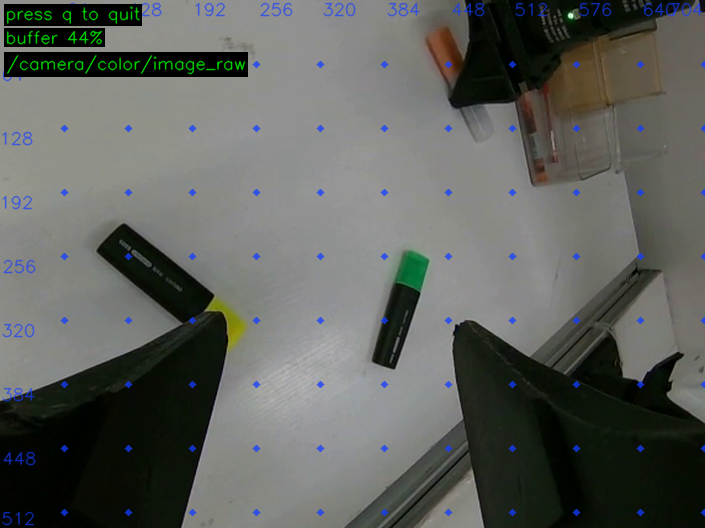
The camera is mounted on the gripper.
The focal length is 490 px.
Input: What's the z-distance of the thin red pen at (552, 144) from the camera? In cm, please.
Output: 59.5 cm
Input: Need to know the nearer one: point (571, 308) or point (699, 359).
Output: point (699, 359)
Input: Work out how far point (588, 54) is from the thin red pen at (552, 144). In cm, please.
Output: 10.5 cm
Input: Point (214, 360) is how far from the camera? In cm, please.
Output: 14.0 cm
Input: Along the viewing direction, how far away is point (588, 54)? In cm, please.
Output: 54.2 cm
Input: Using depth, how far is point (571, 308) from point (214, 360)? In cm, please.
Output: 57.7 cm
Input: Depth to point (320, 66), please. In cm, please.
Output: 39.1 cm
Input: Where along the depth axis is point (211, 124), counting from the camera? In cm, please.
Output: 33.6 cm
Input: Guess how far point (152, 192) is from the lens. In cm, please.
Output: 31.2 cm
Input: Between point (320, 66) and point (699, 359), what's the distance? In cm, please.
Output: 46.6 cm
